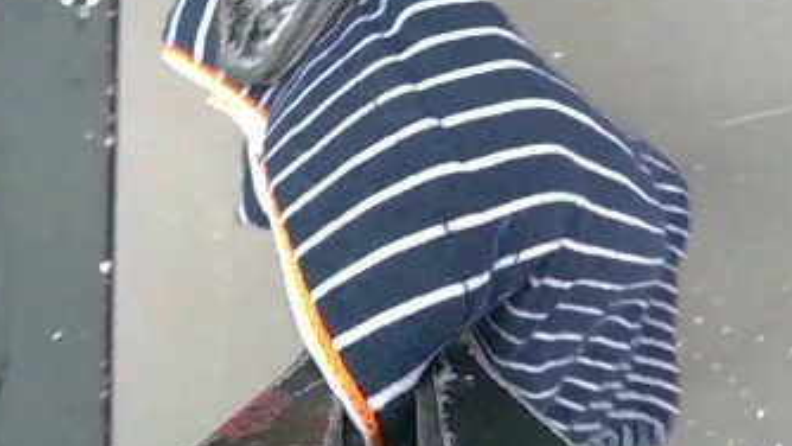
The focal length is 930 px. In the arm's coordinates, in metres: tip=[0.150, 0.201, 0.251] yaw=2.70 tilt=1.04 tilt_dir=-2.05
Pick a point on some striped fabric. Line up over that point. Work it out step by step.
Striped fabric: at (439, 186)
Where the gripper would land: (398, 307)
Offset right in the picture: about 0.003 m
Offset up in the picture: about 0.013 m
Picture right, in the arm's axes = (cos(yaw), sin(yaw)) = (cos(2.70), sin(2.70)) = (-0.904, 0.427)
Picture up, in the arm's axes = (-sin(yaw), cos(yaw)) = (-0.427, -0.904)
Move = offset right * picture right + offset up * picture up = 0.003 * (-0.904, 0.427) + 0.013 * (-0.427, -0.904) = (-0.008, -0.010) m
Target = tip + move = (0.150, 0.201) + (-0.008, -0.010) = (0.142, 0.191) m
Length of the move = sqrt((-0.008)^2 + (-0.010)^2) = 0.013 m
Already lined up (within 0.02 m)? 0.013 < 0.02, so yes
